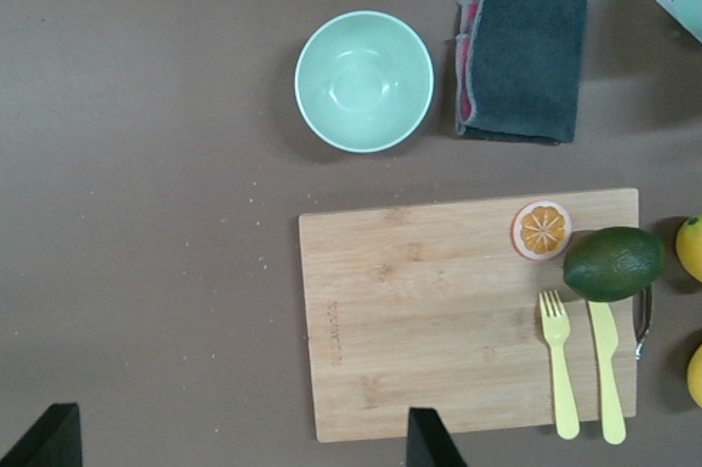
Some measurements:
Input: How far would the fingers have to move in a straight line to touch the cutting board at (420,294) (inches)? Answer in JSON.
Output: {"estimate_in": 16.0}
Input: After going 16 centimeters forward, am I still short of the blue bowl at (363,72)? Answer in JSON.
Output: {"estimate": true}
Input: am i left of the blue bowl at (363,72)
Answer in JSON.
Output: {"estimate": true}
